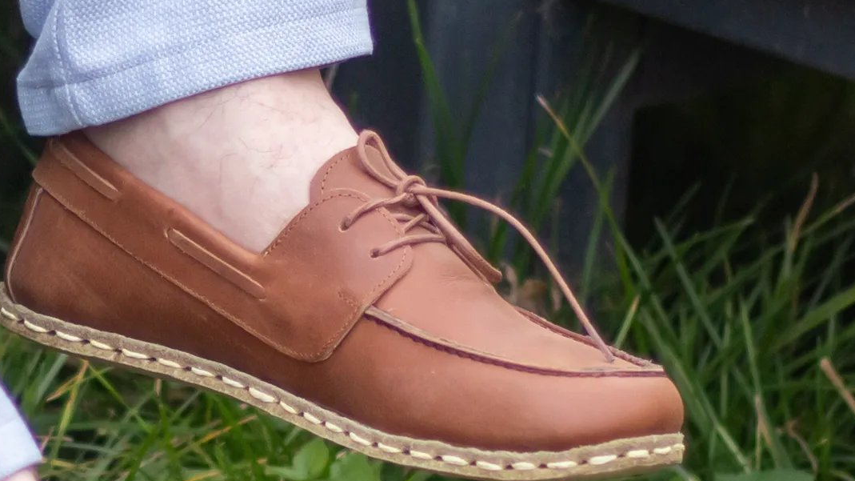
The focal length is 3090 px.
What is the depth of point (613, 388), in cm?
117.9
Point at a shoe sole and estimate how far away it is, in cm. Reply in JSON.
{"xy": [339, 424], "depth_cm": 120.7}
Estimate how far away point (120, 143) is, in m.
1.244
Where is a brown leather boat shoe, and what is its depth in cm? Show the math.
Position in the image: (334, 320)
Opposite edges: (17, 229), (680, 426)
Apparent size = sqrt((680 - 17)^2 + (426 - 229)^2) = 692 px
Actual size ≈ 27.0 cm
Depth = focal length * actual size / apparent size = 3090 * 27.0 / 692 = 120.6 cm
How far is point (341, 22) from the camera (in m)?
1.236
